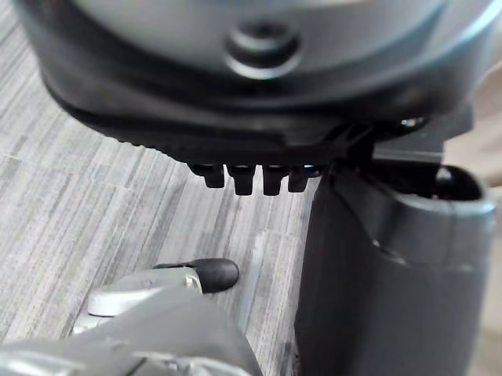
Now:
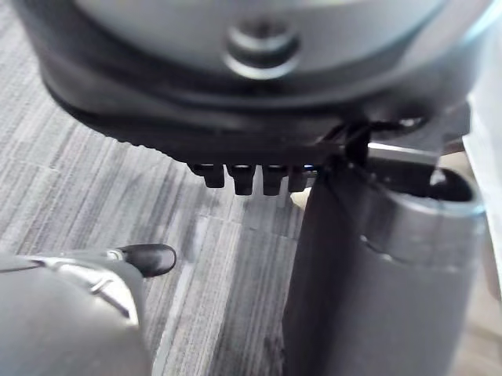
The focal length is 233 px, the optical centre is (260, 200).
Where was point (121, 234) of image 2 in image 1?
[188, 248]
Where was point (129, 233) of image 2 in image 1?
[194, 247]
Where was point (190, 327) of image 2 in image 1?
[255, 345]
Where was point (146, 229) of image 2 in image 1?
[210, 244]
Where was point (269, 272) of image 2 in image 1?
hidden
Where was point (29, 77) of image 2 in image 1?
hidden
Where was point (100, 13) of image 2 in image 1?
on the gripper
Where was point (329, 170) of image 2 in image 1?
on the gripper
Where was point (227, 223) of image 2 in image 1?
[286, 237]
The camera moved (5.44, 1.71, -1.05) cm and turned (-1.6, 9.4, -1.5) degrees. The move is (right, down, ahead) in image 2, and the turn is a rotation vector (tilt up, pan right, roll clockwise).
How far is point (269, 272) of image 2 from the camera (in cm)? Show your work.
Same point in image 1: hidden, so can't triangulate
Estimated depth ≈ 63.1 cm
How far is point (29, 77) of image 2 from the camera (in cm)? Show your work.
Same point in image 1: hidden, so can't triangulate
Estimated depth ≈ 59.1 cm
